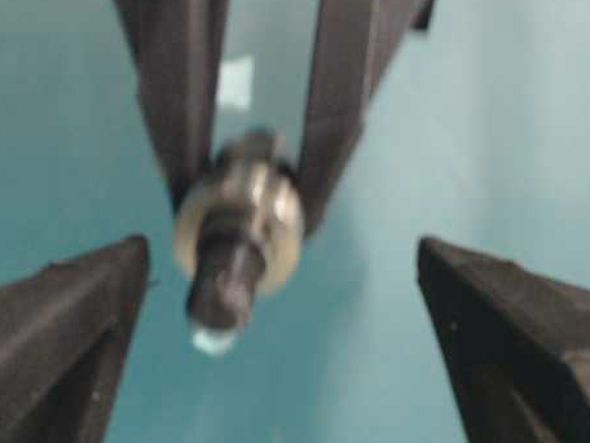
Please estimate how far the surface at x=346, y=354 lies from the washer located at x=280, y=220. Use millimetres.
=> 101 millimetres
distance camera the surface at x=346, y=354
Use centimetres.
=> 19.6 centimetres
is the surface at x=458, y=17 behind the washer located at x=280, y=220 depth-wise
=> yes
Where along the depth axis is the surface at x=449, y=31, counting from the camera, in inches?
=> 9.1 inches
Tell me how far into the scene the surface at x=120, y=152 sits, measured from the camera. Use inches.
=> 8.1 inches
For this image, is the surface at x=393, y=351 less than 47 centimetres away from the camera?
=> yes
